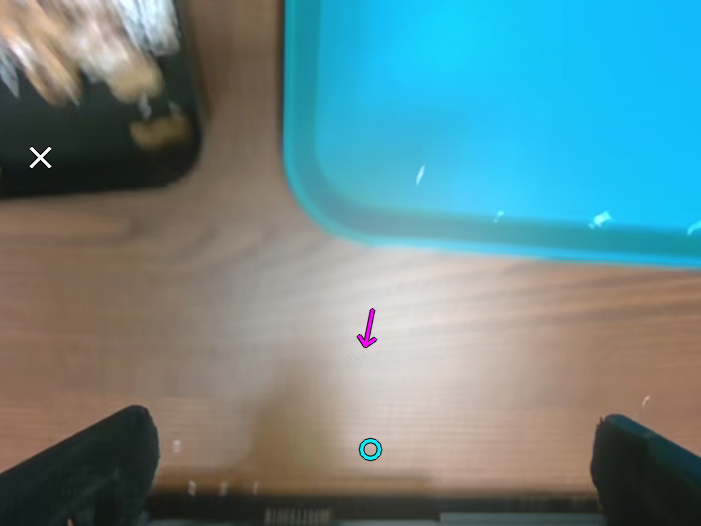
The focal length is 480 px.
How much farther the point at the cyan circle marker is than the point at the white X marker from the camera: 96mm.
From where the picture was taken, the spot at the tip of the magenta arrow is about 292mm away.
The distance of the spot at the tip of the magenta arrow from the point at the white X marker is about 197mm.
